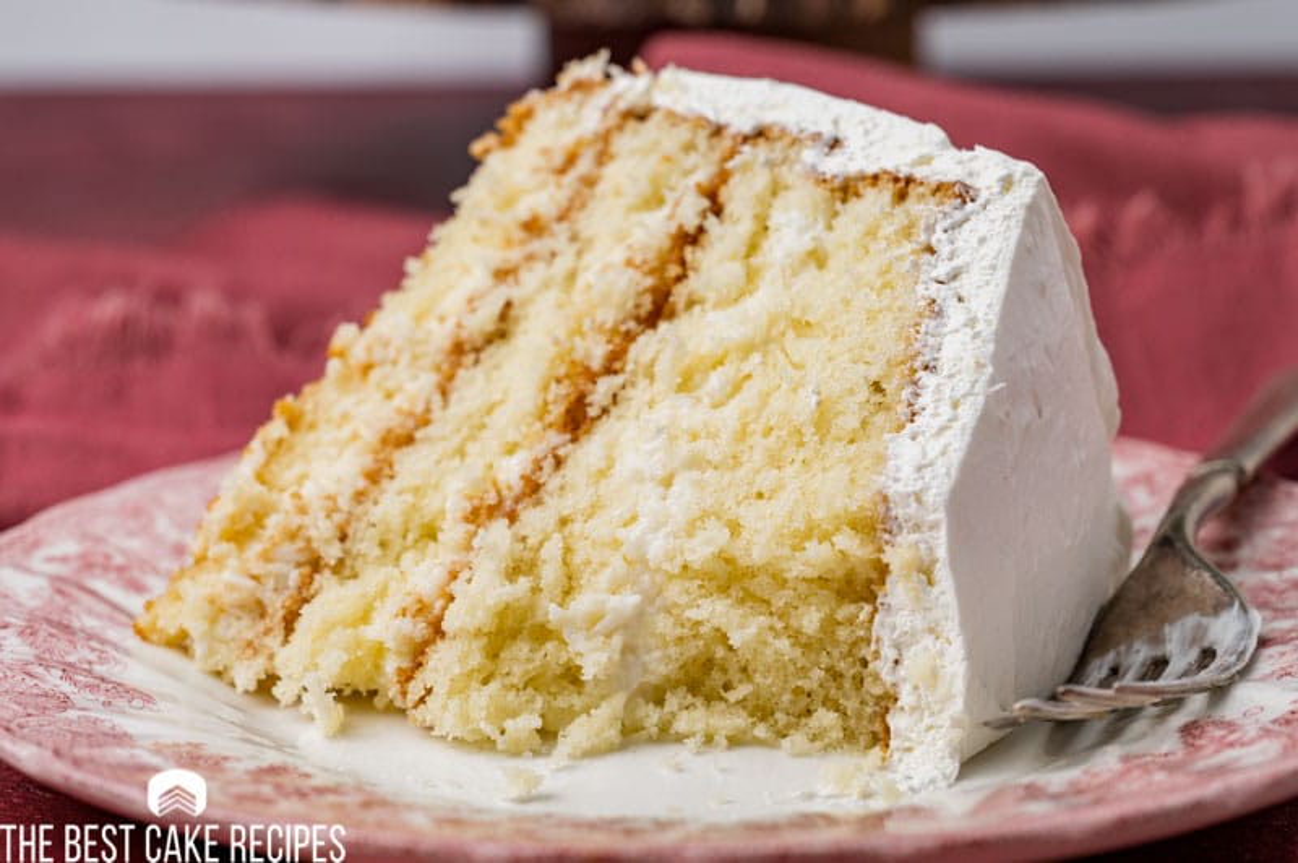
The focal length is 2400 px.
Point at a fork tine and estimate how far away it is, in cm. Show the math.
Position in the image: (1105, 696)
Endpoints: (1055, 693), (1162, 696)
Size in pixels = √((1162 − 1055)² + (696 − 693)²) = 107 px
True size ≈ 1.3 cm
Depth = focal length × true size ÷ size in pixels = 2400 × 1.3 ÷ 107 = 29.2 cm
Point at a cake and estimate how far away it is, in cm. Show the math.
Position in the image: (688, 446)
Endpoints: (145, 609), (1102, 349)
Size in pixels = √((1102 − 145)² + (609 − 349)²) = 992 px
True size ≈ 12.6 cm
Depth = focal length × true size ÷ size in pixels = 2400 × 12.6 ÷ 992 = 30.5 cm
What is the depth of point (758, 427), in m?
0.30
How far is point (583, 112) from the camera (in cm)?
34.5
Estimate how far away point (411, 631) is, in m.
0.30
